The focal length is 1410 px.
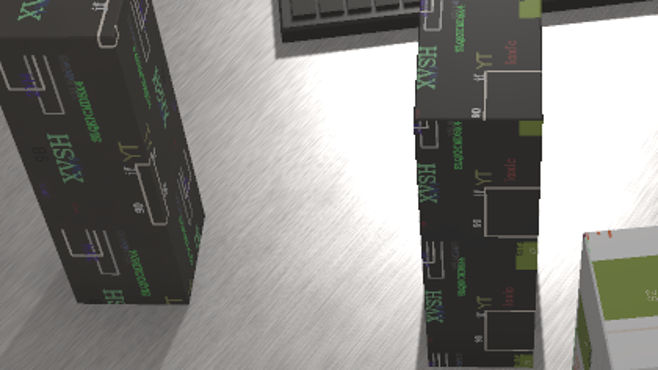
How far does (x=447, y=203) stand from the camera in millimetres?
683

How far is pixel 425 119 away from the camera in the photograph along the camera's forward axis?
25.23 inches

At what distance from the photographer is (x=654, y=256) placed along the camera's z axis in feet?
1.949

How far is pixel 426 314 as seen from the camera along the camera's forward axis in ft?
2.471

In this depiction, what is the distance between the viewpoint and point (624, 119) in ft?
2.960

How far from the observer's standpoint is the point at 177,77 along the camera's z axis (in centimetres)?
96.4

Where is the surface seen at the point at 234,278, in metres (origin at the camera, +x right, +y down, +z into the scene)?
(-0.057, 0.056, 0.846)

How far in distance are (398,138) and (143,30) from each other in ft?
0.761

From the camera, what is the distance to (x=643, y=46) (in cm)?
94.4

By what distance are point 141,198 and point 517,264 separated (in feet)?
0.673

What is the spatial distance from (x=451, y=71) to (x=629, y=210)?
240 mm

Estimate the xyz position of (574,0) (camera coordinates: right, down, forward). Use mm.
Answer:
(167, -125, 965)

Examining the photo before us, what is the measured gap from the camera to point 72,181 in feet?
2.484
